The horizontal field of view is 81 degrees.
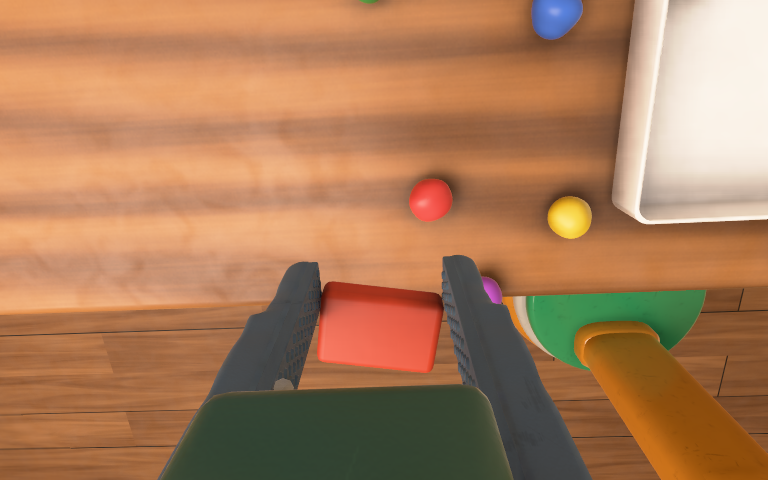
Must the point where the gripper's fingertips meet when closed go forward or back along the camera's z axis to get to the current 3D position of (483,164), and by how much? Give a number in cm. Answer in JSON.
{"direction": "forward", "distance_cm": 12.1}

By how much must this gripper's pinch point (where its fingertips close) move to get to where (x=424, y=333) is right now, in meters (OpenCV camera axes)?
(0.015, 0.019, -0.006)

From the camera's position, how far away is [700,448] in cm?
62.4

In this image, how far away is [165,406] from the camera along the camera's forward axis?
1.291 meters

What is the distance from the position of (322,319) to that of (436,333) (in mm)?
41

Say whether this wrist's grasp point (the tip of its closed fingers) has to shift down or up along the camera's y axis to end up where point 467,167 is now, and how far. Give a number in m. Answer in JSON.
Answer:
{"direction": "up", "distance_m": 0.061}

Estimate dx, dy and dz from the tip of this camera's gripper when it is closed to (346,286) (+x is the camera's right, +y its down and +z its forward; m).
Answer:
(-0.013, 0.002, -0.004)

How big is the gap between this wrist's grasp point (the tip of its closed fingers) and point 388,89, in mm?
150

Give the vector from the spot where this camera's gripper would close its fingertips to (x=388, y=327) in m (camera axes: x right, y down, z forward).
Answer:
(0.003, 0.017, -0.006)

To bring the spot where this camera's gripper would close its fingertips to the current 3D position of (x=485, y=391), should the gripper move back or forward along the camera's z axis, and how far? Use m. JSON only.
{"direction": "back", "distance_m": 0.073}

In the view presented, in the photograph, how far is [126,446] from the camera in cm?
134.7

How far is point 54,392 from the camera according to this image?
50.62 inches

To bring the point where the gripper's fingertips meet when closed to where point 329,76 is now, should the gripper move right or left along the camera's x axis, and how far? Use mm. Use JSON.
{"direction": "left", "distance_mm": 32}

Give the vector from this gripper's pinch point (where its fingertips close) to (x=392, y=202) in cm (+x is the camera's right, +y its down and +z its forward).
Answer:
(0.7, -3.9, 13.1)

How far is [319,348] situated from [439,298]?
0.048 meters

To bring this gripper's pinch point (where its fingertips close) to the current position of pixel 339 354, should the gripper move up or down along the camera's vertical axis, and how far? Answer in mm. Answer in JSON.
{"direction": "down", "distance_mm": 27}

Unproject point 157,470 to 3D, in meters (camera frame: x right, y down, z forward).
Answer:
(-0.687, 0.699, 1.376)

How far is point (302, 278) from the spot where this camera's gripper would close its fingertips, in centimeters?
3.1

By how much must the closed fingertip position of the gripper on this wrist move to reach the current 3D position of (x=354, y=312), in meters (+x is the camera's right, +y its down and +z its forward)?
(-0.009, 0.011, -0.008)

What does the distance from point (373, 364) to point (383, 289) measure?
28 millimetres
